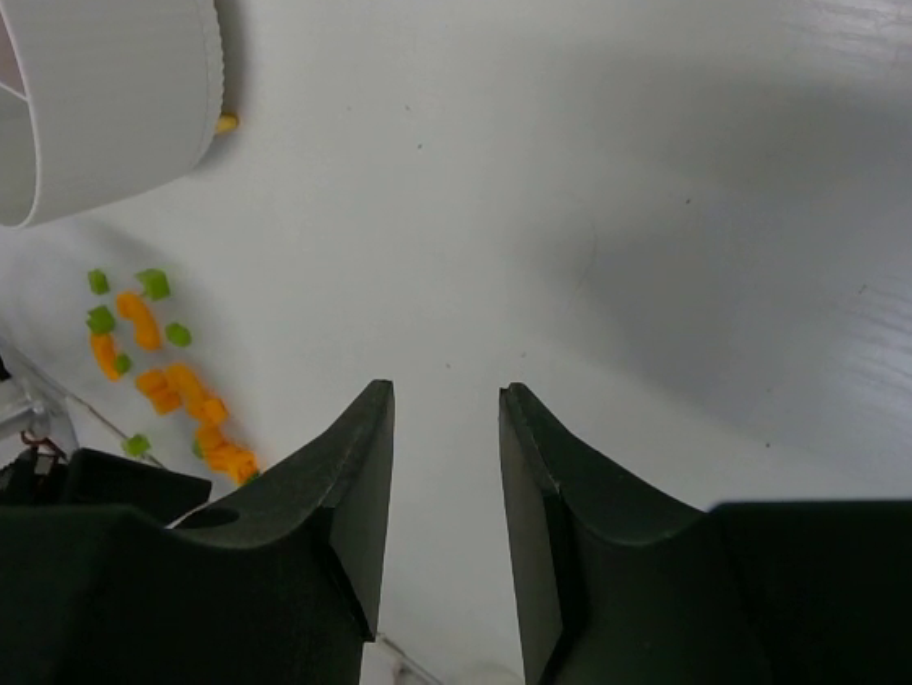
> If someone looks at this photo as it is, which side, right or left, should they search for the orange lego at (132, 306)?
left
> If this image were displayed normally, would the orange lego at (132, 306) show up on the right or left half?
left
